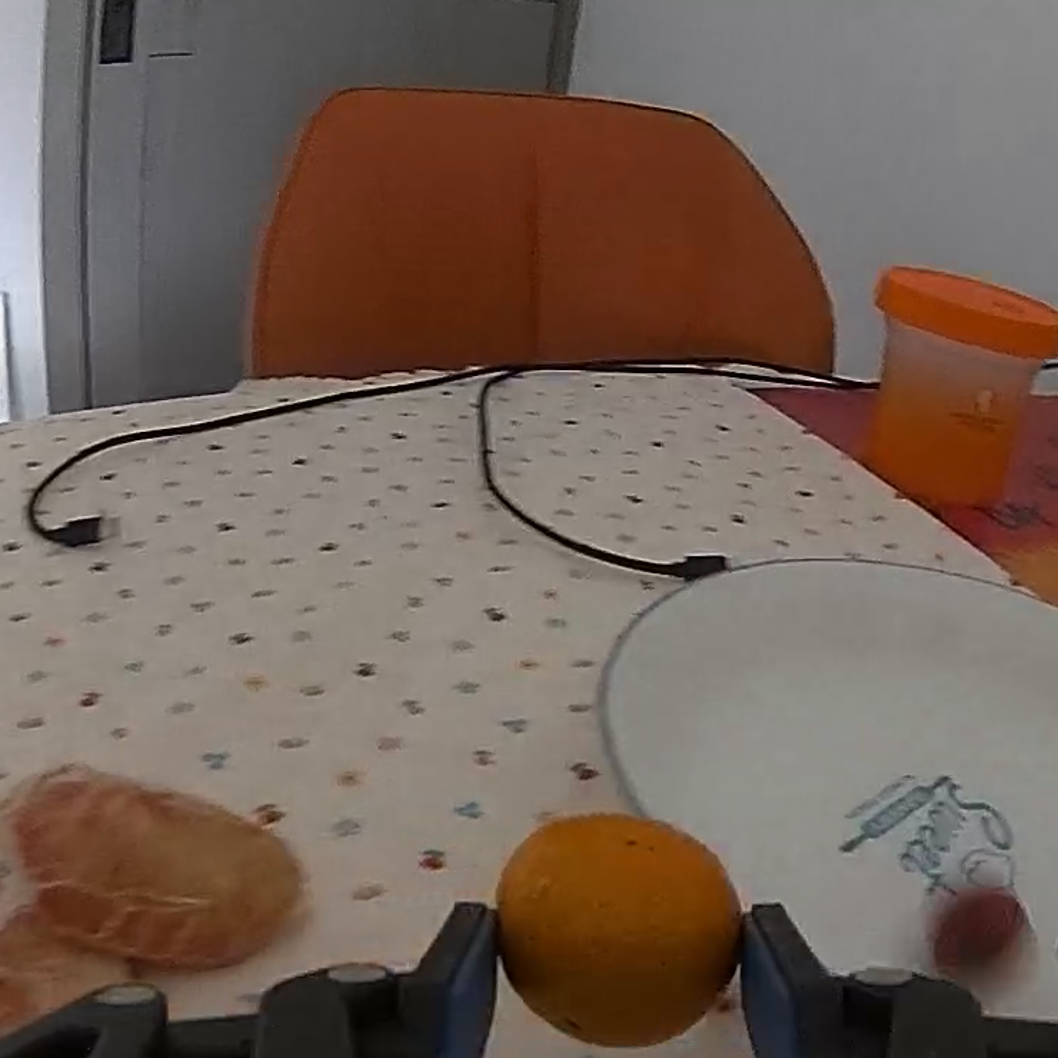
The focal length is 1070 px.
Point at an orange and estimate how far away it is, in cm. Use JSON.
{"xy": [618, 927], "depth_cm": 13.2}
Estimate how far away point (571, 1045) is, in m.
0.221
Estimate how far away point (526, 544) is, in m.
0.413
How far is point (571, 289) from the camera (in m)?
0.809
